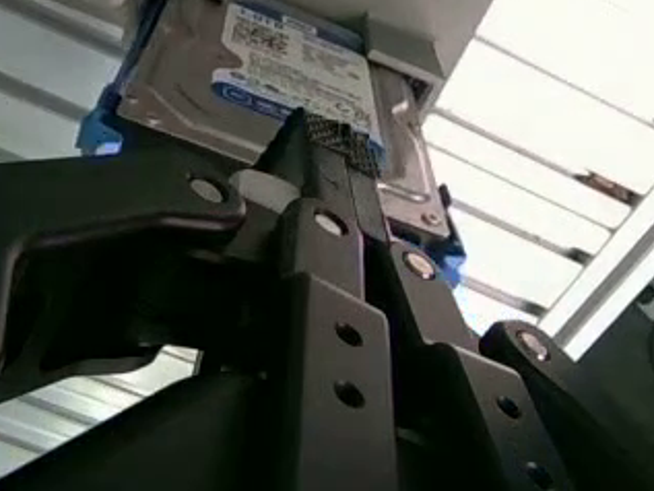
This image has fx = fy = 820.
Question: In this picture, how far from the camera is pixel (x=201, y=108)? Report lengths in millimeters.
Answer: The depth is 235mm.

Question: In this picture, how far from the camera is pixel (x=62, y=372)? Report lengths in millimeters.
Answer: Looks like 101mm.

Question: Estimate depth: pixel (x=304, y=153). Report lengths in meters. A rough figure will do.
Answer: Roughly 0.15m from the viewpoint.

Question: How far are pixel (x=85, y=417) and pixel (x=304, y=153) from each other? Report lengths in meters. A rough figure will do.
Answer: I'd say 0.40m.

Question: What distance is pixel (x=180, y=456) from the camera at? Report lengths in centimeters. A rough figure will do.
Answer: It's about 8cm away.

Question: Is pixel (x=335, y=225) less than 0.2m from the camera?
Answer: Yes.

